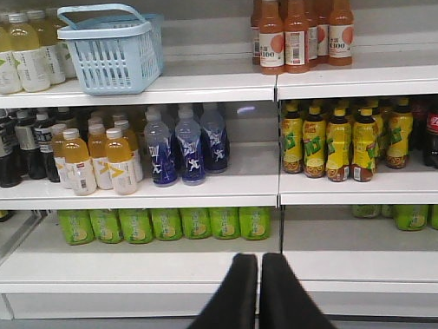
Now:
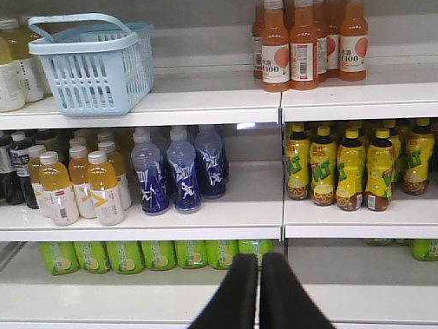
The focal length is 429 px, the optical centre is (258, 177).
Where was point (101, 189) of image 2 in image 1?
[118, 162]
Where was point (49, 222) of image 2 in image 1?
[69, 193]
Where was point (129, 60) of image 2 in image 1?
[144, 45]
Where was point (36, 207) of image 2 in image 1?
[58, 180]
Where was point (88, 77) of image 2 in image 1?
[108, 60]
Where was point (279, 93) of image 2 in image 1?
[275, 75]
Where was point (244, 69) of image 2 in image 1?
[244, 57]
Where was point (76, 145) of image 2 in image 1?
[94, 123]
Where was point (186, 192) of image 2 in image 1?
[193, 165]
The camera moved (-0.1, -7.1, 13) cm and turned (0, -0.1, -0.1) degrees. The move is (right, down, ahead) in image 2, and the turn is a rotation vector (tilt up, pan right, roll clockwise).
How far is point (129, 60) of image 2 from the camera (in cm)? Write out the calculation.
Same point in image 1: (144, 45)
Lens distortion: small
With the camera's turn undone = (144, 45) rotated by (0, 0.1, 0.1) degrees = (145, 45)
Disparity in x = 145 - 129 = 16 px
Pixels from centre = 145 - 258 = -113 px
Depth = (focal length * move right - pixels from centre * move ahead) / disparity = (429 * (-0.1) - (-113) * 13) / 16 = (-42.9 - (-1469)) / 16 = 1426.1 / 16 = 89.1 cm
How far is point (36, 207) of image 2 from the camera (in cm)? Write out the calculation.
Same point in image 1: (58, 180)
Lens distortion: small
With the camera's turn undone = (58, 180) rotated by (0, 0.1, 0.1) degrees = (59, 180)
Disparity in y = 180 - 207 = -27 px
Pixels from centre = 180 - 177 = 3 px
Depth = (focal length * move down - pixels from centre * move ahead) / disparity = (429 * (-7.1) - 3 * 13) / (-27) = (-3045.9 - 39) / (-27) = -3084.9 / (-27) = 114.3 cm
